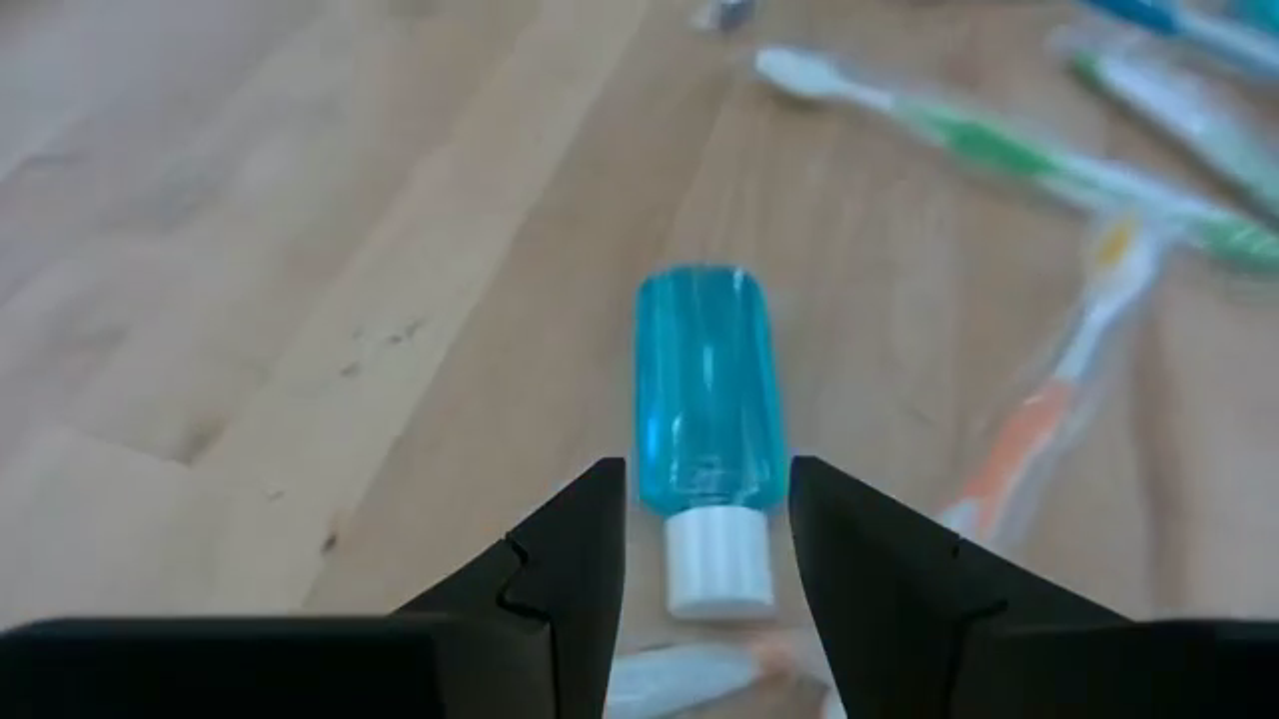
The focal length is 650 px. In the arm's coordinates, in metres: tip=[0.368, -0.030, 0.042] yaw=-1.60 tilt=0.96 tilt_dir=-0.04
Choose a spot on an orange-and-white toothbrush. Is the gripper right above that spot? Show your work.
Orange-and-white toothbrush: pixel (988, 516)
Spot straight below the gripper: (691, 539)
Gap right in the image ≈ 0.069 m
Gap up in the image ≈ 0.010 m
Image right, in the arm's axes = (cos(yaw), sin(yaw)) = (cos(-1.60), sin(-1.60)) = (-0.029, -1.000)
Image up, in the arm's axes = (-sin(yaw), cos(yaw)) = (1.000, -0.029)
Move = gap right × image right + gap up × image up = 0.069 × (-0.029, -1.000) + 0.010 × (1.000, -0.029) = (0.008, -0.069) m
Goal = tip + move = (0.368, -0.030) + (0.008, -0.069) = (0.376, -0.099) m
Distance to move = √(0.008² + (-0.069)²) = 0.069 m
Lined up (within 0.02 m)? 0.069 ≥ 0.02, so no
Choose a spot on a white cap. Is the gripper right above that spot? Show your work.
White cap: pixel (716, 536)
Spot straight below the gripper: (691, 539)
Gap right in the image ≈ 0.005 m
Gap up in the image ≈ 0.001 m
Image right, in the arm's axes = (cos(yaw), sin(yaw)) = (cos(-1.60), sin(-1.60)) = (-0.029, -1.000)
Image up, in the arm's axes = (-sin(yaw), cos(yaw)) = (1.000, -0.029)
Move = gap right × image right + gap up × image up = 0.005 × (-0.029, -1.000) + 0.001 × (1.000, -0.029) = (0.001, -0.005) m
Goal = tip + move = (0.368, -0.030) + (0.001, -0.005) = (0.369, -0.035) m
Distance to move = √(0.001² + (-0.005)²) = 0.005 m
Lined up (within 0.02 m)? 0.005 < 0.02, so yes
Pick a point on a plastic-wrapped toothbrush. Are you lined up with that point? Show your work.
Plastic-wrapped toothbrush: pixel (1094, 182)
Spot straight below the gripper: (691, 539)
Gap right in the image ≈ 0.143 m
Gap up in the image ≈ 0.131 m
Image right, in the arm's axes = (cos(yaw), sin(yaw)) = (cos(-1.60), sin(-1.60)) = (-0.029, -1.000)
Image up, in the arm's axes = (-sin(yaw), cos(yaw)) = (1.000, -0.029)
Move = gap right × image right + gap up × image up = 0.143 × (-0.029, -1.000) + 0.131 × (1.000, -0.029) = (0.127, -0.147) m
Goal = tip + move = (0.368, -0.030) + (0.127, -0.147) = (0.495, -0.177) m
Distance to move = √(0.127² + (-0.147)²) = 0.194 m
Lined up (within 0.02 m)? 0.194 ≥ 0.02, so no
